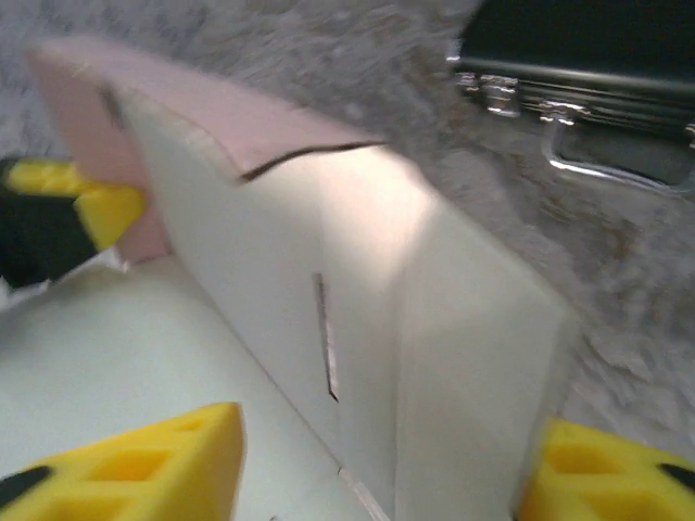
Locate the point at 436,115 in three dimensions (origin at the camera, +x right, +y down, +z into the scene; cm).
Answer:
(8.3, -13.8, 40.2)

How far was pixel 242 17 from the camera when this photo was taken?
685 mm

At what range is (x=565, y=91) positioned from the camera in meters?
0.29

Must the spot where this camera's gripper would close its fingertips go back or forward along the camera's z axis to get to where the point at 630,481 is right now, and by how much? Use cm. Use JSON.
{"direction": "back", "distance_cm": 3.4}

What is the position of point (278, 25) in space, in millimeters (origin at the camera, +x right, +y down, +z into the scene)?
(-103, -345, 616)

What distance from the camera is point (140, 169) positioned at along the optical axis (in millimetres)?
243

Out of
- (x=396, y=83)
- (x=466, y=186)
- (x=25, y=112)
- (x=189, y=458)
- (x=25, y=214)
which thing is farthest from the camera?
(x=25, y=112)

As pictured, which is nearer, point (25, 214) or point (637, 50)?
point (25, 214)

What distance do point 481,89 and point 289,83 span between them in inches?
11.29

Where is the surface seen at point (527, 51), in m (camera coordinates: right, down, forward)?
(0.128, -0.150, 0.301)

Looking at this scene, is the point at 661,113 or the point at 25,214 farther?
the point at 661,113

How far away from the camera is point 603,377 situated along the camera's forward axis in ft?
0.84

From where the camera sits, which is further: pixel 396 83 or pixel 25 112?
pixel 25 112

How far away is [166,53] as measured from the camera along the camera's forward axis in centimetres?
75.9

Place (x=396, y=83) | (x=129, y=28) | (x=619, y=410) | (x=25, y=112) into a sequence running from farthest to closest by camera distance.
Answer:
(x=129, y=28) > (x=25, y=112) > (x=396, y=83) > (x=619, y=410)

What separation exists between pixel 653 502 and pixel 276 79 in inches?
23.16

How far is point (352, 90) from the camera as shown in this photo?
476 mm

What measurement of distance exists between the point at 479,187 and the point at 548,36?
4.56 inches

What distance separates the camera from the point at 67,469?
0.212 feet

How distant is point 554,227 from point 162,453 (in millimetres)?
301

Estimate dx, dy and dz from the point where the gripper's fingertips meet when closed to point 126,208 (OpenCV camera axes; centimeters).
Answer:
(-13.1, -6.6, 15.4)

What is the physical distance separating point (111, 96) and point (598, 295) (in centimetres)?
30.7

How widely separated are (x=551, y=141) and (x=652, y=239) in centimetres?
9.8

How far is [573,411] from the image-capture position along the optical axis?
10.04 inches

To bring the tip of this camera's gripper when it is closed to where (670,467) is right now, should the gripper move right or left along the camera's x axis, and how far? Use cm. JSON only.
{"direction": "right", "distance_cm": 4.6}

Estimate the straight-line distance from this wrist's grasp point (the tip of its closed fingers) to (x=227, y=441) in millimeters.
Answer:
27

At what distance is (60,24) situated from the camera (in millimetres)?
631
